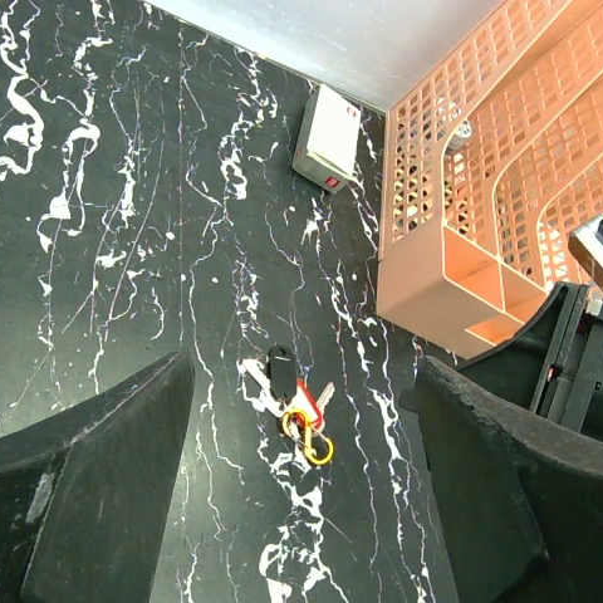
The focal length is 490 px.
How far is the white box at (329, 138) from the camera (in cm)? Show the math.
Actual size ~ 6.2 cm
Edges: (300, 133), (356, 144)
Size in pixels = sqrt((356 - 300)**2 + (144 - 133)**2) = 57 px
Distance from the camera = focal length * actual size / size in pixels = 490 * 6.2 / 57 = 53.3 cm
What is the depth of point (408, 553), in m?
0.40
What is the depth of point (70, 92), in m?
0.38
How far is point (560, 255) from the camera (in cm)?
62.9
